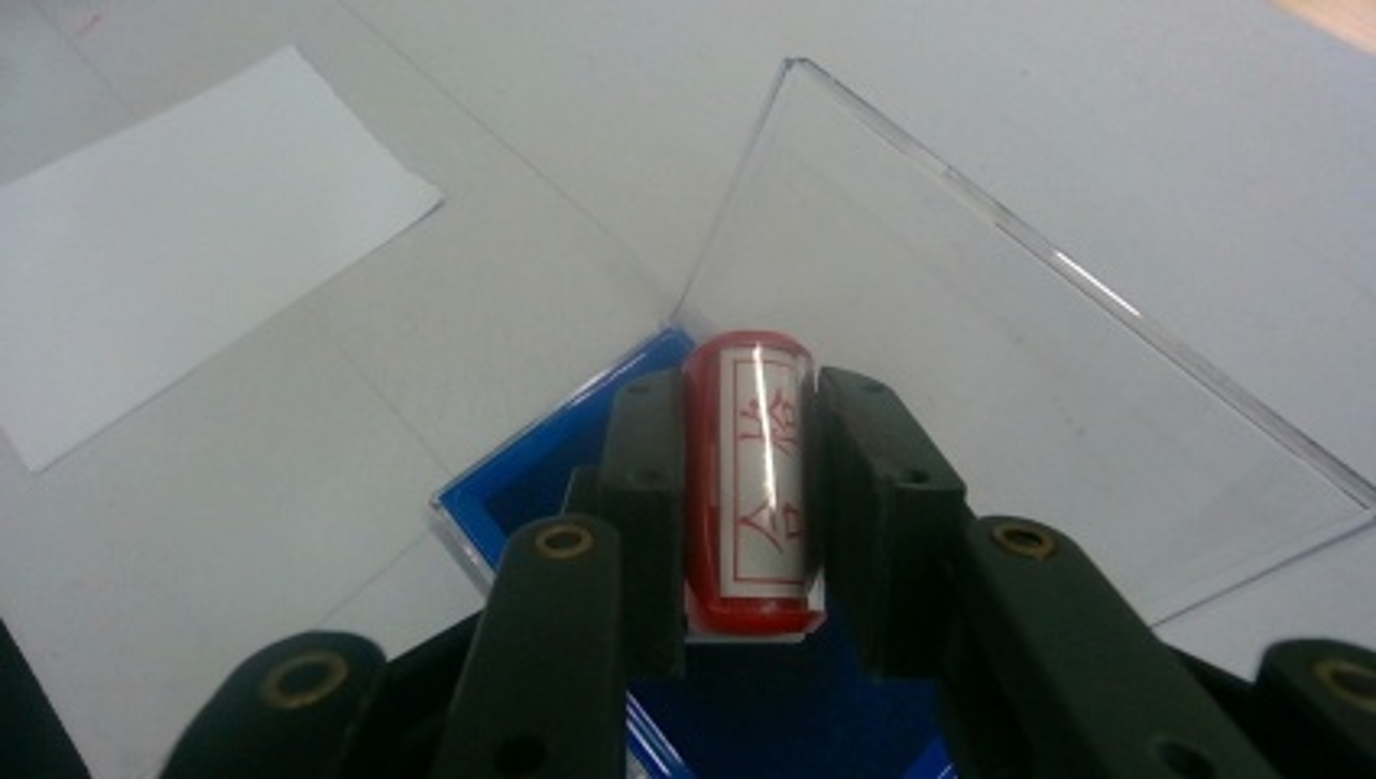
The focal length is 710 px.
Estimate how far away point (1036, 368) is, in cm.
22.7
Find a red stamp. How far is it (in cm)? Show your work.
Location: (748, 478)
Edges: (750, 332), (755, 637)
Span in the image = √((755 − 750)² + (637 − 332)²) = 305 px
True span ≈ 4.0 cm
Depth = focal length × true span / span in the image = 710 × 4.0 / 305 = 9.3 cm
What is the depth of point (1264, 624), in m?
0.196
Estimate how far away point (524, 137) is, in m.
0.262
